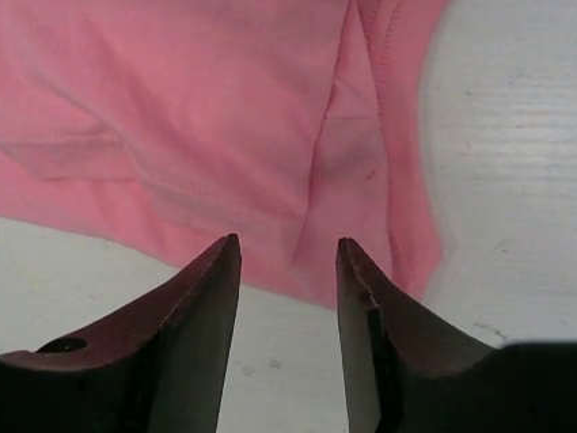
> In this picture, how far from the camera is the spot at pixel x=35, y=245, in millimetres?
The camera is 262mm from the spot at pixel x=35, y=245.
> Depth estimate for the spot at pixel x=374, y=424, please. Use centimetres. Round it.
The depth is 8cm.
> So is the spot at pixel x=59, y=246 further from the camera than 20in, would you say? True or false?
False
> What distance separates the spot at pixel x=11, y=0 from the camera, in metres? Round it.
Its depth is about 0.21m.
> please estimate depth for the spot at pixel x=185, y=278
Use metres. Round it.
Somewhere near 0.12m.
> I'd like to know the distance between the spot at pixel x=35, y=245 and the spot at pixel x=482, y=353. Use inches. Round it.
Looks like 9in.
